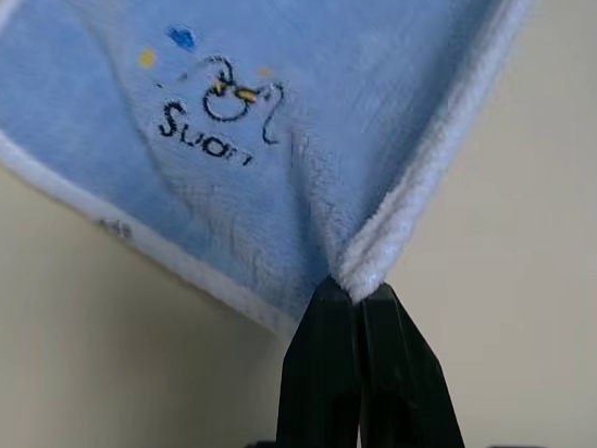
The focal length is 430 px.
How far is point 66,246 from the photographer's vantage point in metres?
0.175

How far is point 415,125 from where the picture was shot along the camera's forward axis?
0.502ft

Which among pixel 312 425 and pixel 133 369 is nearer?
pixel 312 425

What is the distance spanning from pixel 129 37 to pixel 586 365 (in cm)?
24.1

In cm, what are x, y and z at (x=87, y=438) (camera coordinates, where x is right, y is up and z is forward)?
(-8.1, -8.3, 16.3)

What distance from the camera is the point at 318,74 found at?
0.163 m

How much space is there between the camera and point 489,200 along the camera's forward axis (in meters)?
0.201

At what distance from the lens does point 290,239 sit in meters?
0.145

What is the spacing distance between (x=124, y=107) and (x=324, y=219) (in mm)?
85

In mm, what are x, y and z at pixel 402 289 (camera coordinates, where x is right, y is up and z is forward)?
(47, -29, 190)

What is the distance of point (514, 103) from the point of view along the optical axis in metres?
0.209

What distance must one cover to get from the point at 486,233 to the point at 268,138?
0.113 metres

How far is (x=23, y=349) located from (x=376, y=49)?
0.180 metres

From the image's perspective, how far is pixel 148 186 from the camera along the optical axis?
15.3cm

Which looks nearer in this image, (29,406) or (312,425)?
(312,425)

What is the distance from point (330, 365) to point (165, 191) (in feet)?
0.323

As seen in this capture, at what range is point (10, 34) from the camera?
167 millimetres

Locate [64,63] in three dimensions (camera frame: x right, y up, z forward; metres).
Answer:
(-0.087, 0.059, 0.163)

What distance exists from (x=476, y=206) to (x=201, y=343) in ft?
0.451

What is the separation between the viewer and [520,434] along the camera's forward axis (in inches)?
7.25

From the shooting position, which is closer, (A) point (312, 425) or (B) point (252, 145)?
(A) point (312, 425)
